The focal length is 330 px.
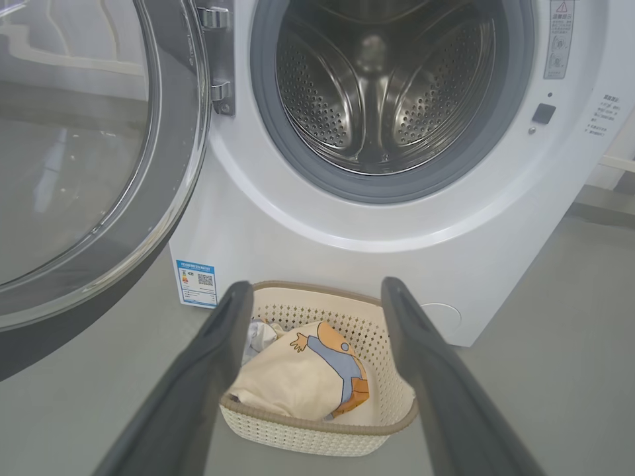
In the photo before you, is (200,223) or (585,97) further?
(200,223)

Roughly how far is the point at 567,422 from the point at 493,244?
35.7cm

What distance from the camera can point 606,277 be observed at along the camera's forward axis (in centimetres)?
92.5

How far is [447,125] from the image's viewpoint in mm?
431

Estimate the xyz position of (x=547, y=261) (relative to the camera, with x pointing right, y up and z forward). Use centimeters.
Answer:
(68.2, -7.1, 94.8)

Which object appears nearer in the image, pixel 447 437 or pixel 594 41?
pixel 447 437

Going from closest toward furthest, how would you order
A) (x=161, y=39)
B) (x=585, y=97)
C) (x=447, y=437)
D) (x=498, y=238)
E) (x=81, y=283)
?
(x=447, y=437), (x=81, y=283), (x=161, y=39), (x=585, y=97), (x=498, y=238)

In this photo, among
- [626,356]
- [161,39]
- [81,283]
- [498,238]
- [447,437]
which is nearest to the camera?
[447,437]

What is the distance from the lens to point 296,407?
41.8 centimetres

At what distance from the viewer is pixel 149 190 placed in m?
0.272

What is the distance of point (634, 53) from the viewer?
31.5 cm

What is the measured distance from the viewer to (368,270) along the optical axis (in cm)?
51.8

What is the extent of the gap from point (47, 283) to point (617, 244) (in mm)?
1538

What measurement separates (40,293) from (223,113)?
0.922 ft

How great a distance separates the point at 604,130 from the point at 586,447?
49.9cm

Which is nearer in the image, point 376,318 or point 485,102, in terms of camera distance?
point 485,102

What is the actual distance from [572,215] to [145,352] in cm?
147.7

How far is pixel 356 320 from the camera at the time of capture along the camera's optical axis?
0.549m

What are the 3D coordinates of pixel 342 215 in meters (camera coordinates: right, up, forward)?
(0.036, 0.033, 0.481)

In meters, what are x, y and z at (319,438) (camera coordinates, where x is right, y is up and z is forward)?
(0.002, -0.238, 0.388)

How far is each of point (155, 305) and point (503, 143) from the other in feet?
2.052

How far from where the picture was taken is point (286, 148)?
1.410ft

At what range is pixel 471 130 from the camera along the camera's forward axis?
407 mm
